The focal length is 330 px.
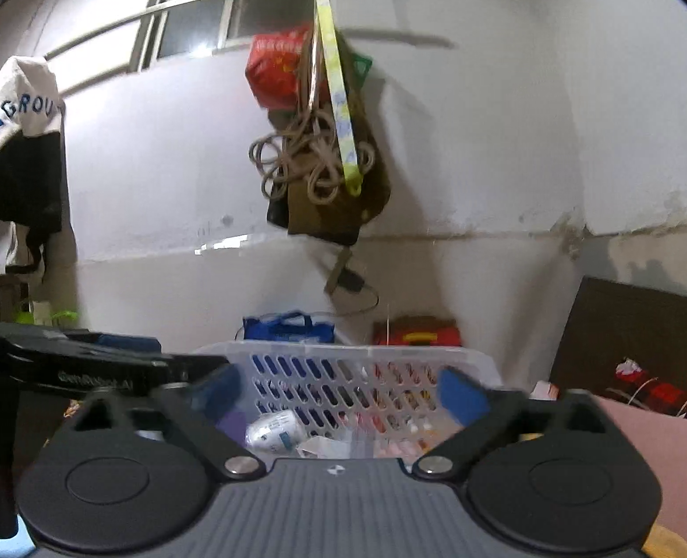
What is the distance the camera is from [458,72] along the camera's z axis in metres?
0.893

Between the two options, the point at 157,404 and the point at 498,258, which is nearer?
the point at 157,404

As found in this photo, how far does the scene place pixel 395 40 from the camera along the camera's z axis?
0.880 meters

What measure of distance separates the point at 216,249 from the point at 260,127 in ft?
1.285

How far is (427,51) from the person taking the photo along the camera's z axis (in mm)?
885

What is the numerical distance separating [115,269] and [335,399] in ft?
3.181

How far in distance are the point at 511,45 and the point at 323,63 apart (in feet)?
2.591

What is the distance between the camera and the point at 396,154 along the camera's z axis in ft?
3.010

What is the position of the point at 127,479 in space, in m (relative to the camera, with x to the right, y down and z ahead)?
(-0.039, 0.036, 0.042)

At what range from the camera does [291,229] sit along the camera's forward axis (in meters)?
0.731

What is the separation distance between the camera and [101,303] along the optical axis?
91.5 cm

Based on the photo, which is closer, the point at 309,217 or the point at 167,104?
the point at 309,217

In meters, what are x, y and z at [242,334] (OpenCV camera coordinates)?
(-0.300, 0.163, 0.934)

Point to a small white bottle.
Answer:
(274, 430)

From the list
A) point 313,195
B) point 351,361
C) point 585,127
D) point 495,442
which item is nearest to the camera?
point 495,442

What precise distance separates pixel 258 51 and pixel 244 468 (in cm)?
91.6

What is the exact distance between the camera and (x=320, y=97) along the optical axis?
0.677 m

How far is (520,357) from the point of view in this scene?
38.59 inches
